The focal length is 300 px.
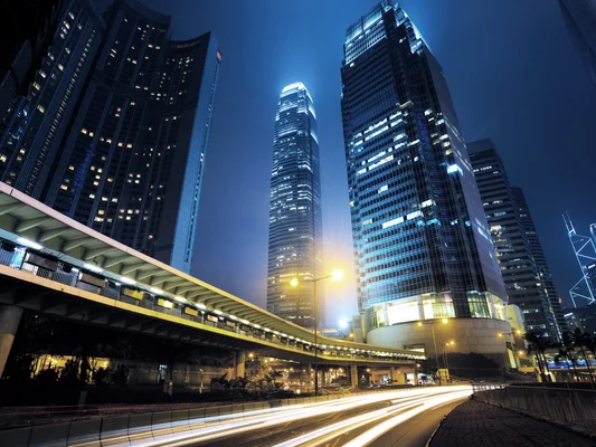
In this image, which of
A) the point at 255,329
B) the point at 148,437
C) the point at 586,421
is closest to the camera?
the point at 586,421

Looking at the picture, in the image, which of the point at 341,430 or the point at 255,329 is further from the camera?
the point at 255,329

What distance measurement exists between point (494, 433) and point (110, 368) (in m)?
34.9

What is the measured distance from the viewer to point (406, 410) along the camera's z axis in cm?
2227

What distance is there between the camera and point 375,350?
77174 mm

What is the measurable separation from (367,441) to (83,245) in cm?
1988

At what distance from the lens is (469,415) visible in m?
16.8

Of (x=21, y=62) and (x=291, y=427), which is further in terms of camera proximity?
(x=21, y=62)

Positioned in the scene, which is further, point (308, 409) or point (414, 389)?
point (414, 389)

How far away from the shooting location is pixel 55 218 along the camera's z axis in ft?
54.7

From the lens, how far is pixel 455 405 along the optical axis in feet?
89.7

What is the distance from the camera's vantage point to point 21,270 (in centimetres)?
1526

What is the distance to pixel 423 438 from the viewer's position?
39.5ft

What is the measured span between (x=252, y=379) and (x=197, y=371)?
471 inches

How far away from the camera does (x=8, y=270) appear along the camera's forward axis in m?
14.7

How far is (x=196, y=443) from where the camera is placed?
11007mm

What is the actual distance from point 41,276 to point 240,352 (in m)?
32.8

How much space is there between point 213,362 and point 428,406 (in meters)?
29.2

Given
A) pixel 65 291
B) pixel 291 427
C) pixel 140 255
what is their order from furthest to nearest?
pixel 140 255 → pixel 65 291 → pixel 291 427

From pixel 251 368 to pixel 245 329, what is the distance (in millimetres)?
34352

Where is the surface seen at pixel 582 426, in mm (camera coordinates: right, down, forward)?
(8796, 6293, 9657)

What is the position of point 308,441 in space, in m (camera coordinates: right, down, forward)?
(0.34, 7.87, 10.96)

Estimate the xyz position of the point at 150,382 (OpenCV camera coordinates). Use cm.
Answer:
(-1761, 1892, 3567)
